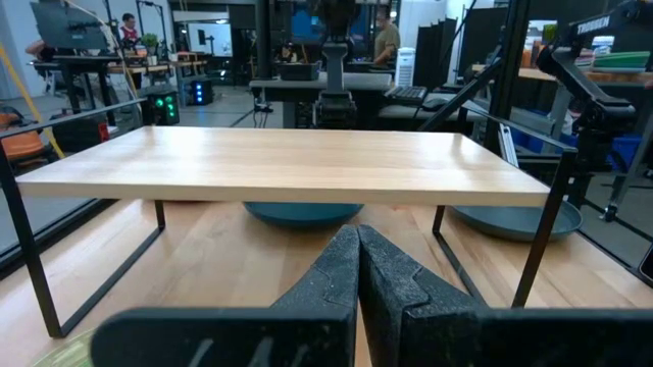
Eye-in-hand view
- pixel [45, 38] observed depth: 3.14 m.
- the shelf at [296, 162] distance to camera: 0.29 m.
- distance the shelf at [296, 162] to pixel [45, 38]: 4.16 m.
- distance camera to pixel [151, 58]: 3.87 m.
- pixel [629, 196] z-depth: 2.64 m.
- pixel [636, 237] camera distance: 2.13 m.
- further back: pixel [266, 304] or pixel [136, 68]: Pixel [136, 68].
